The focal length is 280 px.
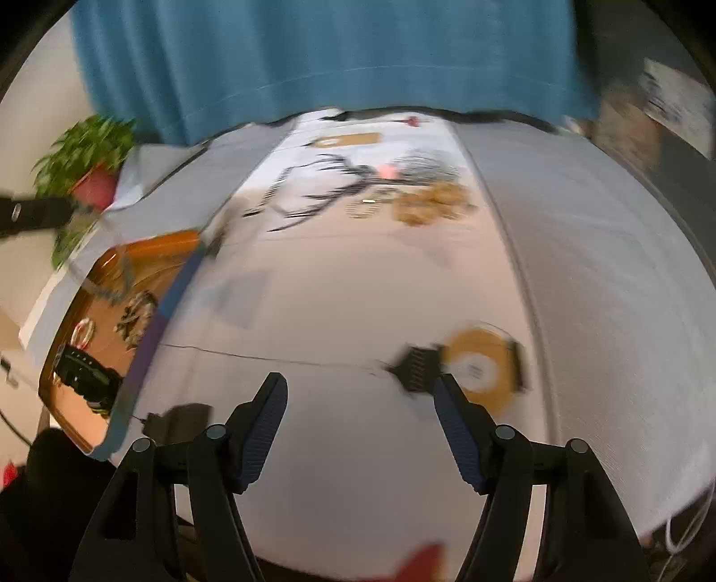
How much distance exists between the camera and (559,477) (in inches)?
2.08

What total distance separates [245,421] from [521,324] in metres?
0.163

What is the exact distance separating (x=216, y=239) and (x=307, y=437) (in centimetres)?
22.9

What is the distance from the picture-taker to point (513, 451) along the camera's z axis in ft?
0.202

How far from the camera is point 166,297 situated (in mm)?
200

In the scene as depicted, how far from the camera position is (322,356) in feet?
0.536

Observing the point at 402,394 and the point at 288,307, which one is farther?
the point at 288,307

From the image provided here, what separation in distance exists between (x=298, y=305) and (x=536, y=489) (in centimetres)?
18.9

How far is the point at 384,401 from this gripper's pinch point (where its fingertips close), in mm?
24

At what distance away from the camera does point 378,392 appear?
0.145 metres

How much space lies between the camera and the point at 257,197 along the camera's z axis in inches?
12.08

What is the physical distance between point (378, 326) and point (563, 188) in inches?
11.73

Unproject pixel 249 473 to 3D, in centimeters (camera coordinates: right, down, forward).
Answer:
(-3.2, 5.0, 6.5)

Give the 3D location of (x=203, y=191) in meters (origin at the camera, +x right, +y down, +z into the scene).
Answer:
(-0.249, -0.178, 0.365)

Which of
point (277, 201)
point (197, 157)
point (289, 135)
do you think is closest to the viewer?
point (277, 201)

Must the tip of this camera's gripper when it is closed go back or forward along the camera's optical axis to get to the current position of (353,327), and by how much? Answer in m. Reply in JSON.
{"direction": "forward", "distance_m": 0.044}

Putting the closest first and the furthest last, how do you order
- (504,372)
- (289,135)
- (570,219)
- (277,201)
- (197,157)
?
(504,372) → (570,219) → (277,201) → (289,135) → (197,157)

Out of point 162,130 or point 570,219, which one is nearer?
point 570,219

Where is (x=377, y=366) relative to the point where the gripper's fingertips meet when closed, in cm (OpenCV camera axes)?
(0.9, 0.0, 2.6)

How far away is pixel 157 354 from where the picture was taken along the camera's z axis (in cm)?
18.0

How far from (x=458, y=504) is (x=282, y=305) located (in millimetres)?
168

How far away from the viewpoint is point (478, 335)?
15.7cm

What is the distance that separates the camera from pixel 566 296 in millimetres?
162

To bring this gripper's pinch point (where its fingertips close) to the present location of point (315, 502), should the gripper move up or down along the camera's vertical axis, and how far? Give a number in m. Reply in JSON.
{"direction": "down", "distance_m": 0.063}

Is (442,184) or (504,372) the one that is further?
(442,184)

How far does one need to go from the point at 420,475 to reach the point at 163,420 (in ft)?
0.557

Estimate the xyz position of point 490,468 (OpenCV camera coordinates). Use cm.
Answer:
(3.7, 4.6, 6.1)
